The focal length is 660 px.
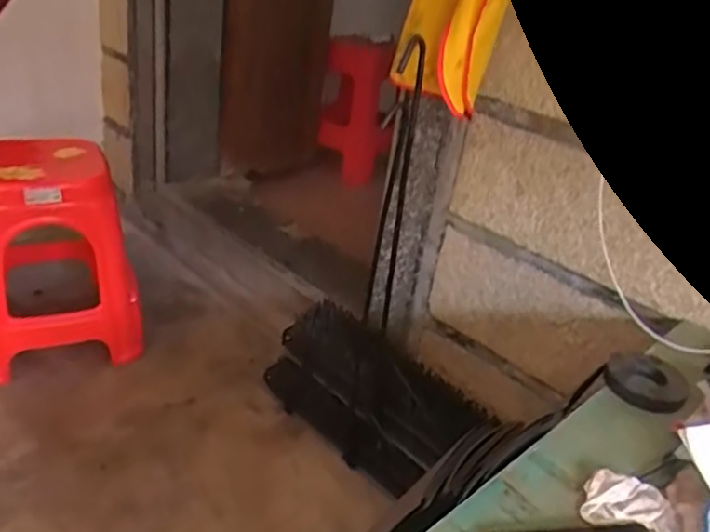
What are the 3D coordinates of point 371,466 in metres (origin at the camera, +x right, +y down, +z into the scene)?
(0.035, 0.423, 1.390)

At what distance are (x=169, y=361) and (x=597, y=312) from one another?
1038mm

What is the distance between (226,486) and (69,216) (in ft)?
2.212

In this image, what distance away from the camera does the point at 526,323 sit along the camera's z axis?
122.0 cm

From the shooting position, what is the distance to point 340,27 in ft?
8.429

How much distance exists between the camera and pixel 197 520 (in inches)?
49.23

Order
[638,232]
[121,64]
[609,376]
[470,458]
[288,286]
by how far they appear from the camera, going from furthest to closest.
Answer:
[121,64] > [288,286] > [638,232] > [609,376] > [470,458]

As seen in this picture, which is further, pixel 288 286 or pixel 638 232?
pixel 288 286

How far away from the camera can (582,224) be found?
3.583 ft

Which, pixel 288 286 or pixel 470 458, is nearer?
pixel 470 458

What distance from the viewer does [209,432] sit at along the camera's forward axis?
1459mm

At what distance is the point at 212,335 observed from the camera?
1.739 m

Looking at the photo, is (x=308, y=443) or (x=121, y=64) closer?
(x=308, y=443)

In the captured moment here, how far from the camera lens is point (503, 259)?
1224 mm

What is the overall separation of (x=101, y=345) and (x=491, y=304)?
956mm

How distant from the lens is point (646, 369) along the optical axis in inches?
33.00

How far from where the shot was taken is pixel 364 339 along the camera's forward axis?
52.17 inches

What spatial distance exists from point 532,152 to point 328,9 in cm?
159.4

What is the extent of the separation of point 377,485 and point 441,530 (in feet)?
2.702

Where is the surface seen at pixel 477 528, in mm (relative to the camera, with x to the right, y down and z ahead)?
(111, 238, 597)

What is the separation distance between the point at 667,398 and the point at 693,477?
0.427ft

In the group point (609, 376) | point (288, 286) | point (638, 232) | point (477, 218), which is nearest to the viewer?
point (609, 376)

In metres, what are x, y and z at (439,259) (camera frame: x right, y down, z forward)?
(0.171, -0.014, 1.328)
